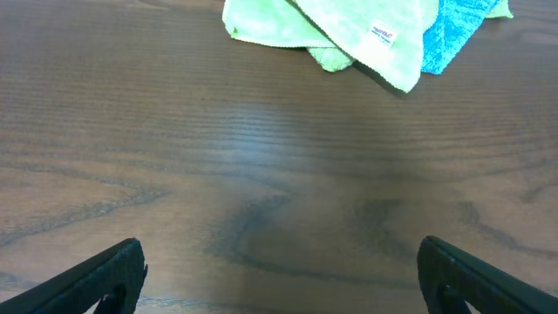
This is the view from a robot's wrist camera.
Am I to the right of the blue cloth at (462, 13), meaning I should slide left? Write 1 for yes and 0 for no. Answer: 0
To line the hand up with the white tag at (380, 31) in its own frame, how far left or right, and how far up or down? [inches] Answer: 3 inches right / 3 inches up
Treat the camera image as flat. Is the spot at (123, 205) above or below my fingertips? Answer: above
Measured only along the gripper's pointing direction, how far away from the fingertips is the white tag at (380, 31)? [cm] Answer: 16 centimeters
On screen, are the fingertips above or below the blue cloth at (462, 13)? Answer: below
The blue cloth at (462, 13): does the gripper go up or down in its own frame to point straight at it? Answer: up
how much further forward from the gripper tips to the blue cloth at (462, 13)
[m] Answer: 0.23 meters
